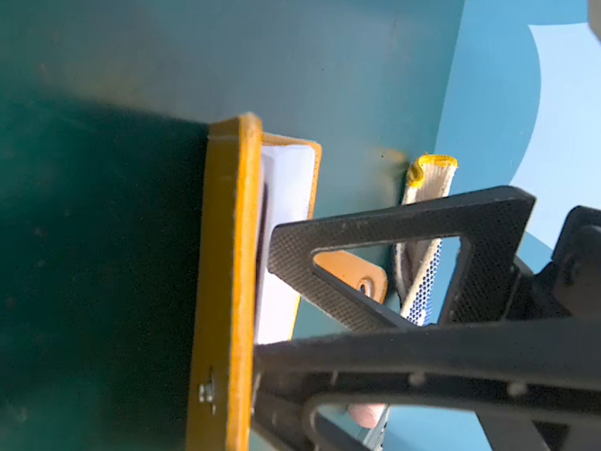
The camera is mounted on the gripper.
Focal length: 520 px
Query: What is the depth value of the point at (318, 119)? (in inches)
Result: 9.1 inches.
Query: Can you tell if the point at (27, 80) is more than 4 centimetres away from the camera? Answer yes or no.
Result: Yes.
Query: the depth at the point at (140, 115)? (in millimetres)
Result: It's roughly 112 millimetres from the lens.
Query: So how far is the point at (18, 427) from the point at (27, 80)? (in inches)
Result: Around 2.4 inches.
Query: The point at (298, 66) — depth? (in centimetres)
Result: Roughly 19.5 centimetres.
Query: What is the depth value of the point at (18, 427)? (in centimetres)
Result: Close to 9.5 centimetres.
